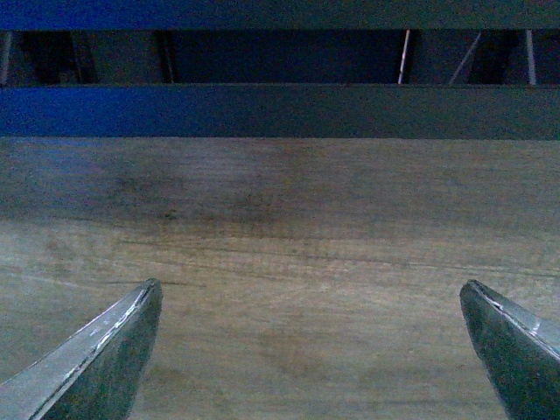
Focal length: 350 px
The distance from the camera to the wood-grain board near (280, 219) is 0.25 m.
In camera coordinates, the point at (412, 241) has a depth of 0.25 m.
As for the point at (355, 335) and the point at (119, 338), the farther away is the point at (355, 335).
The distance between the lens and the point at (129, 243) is 0.27 m.
